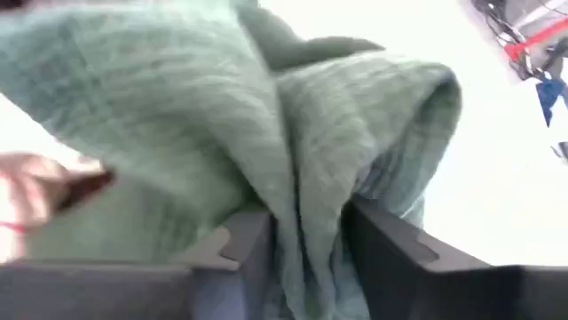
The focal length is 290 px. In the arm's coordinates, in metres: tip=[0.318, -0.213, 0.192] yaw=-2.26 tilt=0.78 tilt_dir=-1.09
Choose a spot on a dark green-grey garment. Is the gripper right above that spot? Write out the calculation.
Dark green-grey garment: at (233, 116)
Where the gripper would land: (310, 210)
Error right in the image: about -0.035 m
Error up in the image: about 0.023 m
Image right, in the arm's axes = (cos(yaw), sin(yaw)) = (cos(-2.26), sin(-2.26)) = (-0.636, -0.772)
Image up, in the arm's axes = (-sin(yaw), cos(yaw)) = (0.772, -0.636)
Move = error right * image right + error up * image up = -0.035 * (-0.636, -0.772) + 0.023 * (0.772, -0.636) = (0.040, 0.012) m
Goal = tip + move = (0.318, -0.213) + (0.040, 0.012) = (0.358, -0.201) m
Distance to move = sqrt(0.040^2 + 0.012^2) = 0.042 m
Lined up (within 0.02 m)? 0.042 >= 0.02, so no
